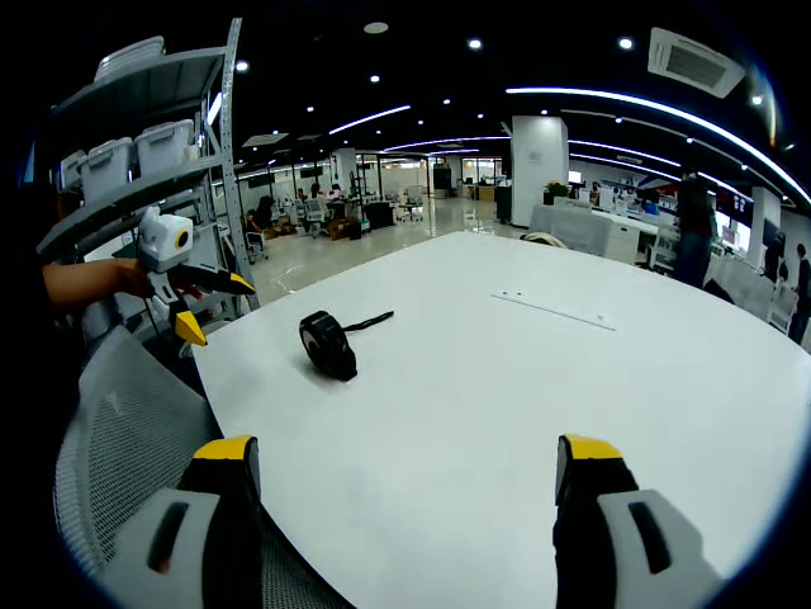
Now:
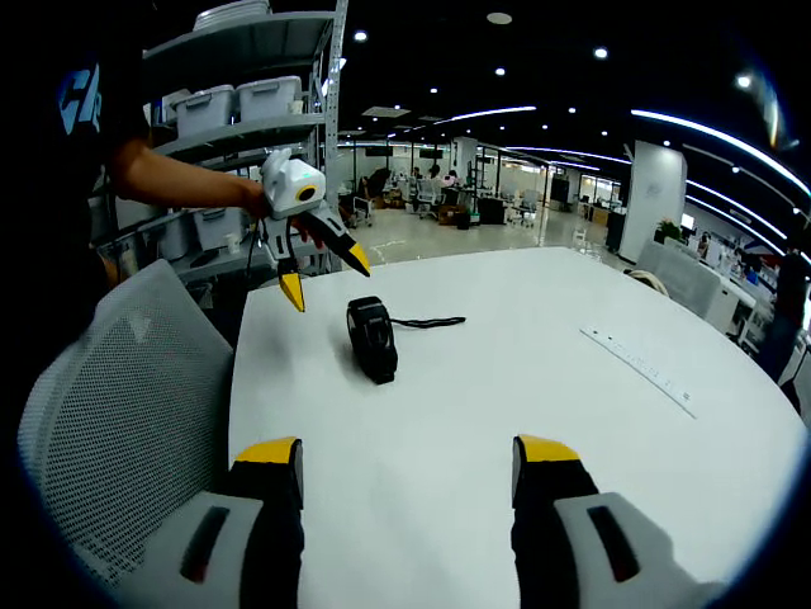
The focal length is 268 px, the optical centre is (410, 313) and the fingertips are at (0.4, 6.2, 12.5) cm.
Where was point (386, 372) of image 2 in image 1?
[351, 370]
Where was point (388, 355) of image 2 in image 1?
[347, 356]
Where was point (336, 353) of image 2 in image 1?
[299, 369]
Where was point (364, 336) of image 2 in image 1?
[324, 344]
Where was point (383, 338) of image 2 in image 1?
[341, 341]
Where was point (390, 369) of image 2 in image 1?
[353, 367]
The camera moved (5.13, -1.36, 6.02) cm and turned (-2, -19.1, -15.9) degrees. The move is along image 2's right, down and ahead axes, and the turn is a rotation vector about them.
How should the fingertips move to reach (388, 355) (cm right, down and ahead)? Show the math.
Match in image 1: (347, 356)
Lens distortion: small
Corrected for the turn = (347, 356) rotated by (2, 19.1, 15.9) degrees = (429, 339)
Shift in x = 429 - 388 = 41 px
Pixels from centre = 429 - 410 = 19 px
Depth = (focal length * move right - pixels from centre * move ahead) / shift = (268 * 5.13 - 19 * 6.02) / 41 = (1374.84 - 114.38) / 41 = 1260.46 / 41 = 30.7 cm
Right of the camera = (x - centre x) * depth / focal length = (388 - 410) * 30.7 / 268 = -2.5 cm
Down from the camera = (y - centre y) * depth / focal length = (355 - 313) * 30.7 / 268 = 4.8 cm
Offset = (right, down, depth) - fingertips = (-2.5, 4.8, 30.7) - (0.4, 6.2, 12.5) = (-2.9, -1.4, 18.2) cm
Would closing now pinch that exact spot? no
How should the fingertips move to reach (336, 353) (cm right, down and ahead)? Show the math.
Match in image 1: (299, 369)
Lens distortion: too large to triangulate
Depth: about 37.2 cm
Right of the camera: about -10.6 cm
Down from the camera: about 5.7 cm
Offset = (right, down, depth) - fingertips = (-10.6, 5.7, 37.2) - (0.4, 6.2, 12.5) = (-11.0, -0.5, 24.7) cm
Would closing now pinch that exact spot? no
